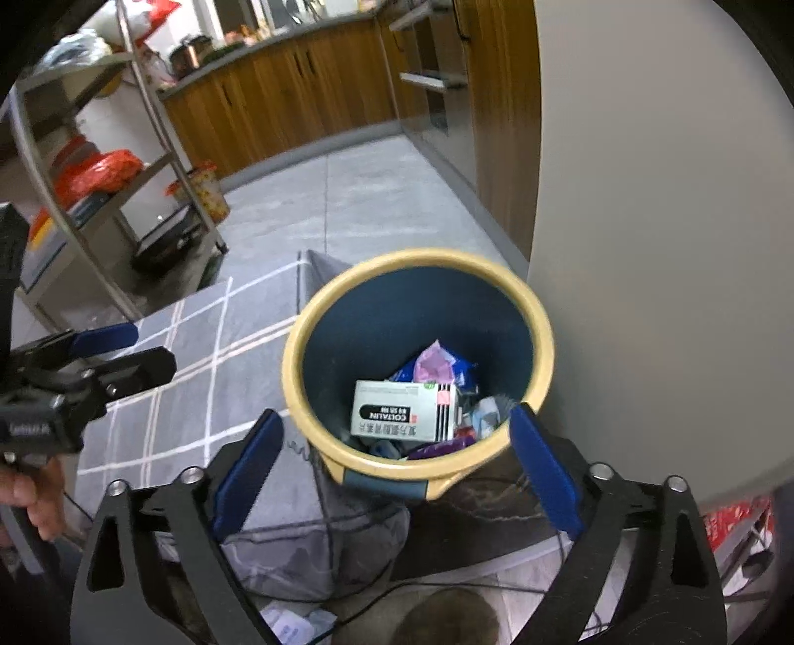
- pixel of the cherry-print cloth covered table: Not visible.
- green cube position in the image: Not in frame.
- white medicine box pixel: 397,410
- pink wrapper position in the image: 437,365
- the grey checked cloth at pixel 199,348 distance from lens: 37.9 centimeters.
